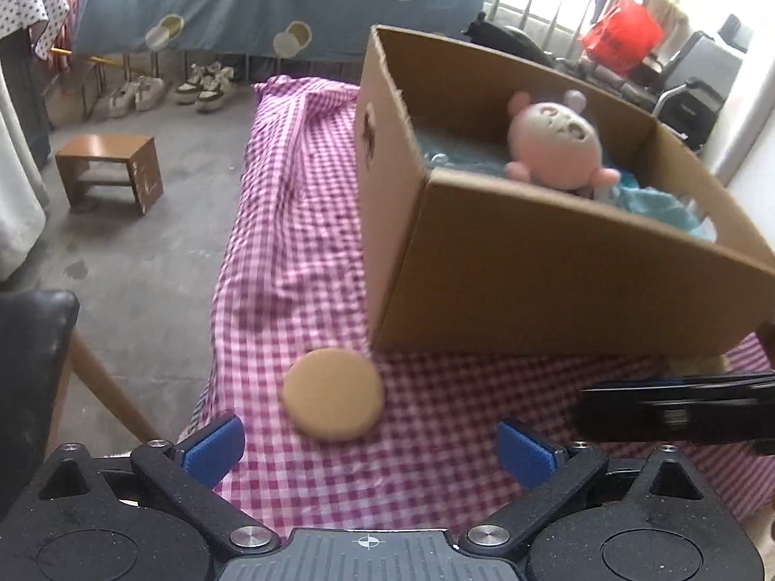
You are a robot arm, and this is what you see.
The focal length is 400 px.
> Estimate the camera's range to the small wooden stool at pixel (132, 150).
That's 0.761 meters.
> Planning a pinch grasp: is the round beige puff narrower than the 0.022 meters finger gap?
No.
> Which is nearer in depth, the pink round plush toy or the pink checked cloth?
That would be the pink checked cloth.
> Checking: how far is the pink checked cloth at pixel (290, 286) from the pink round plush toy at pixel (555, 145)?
Estimated: 0.248 meters.
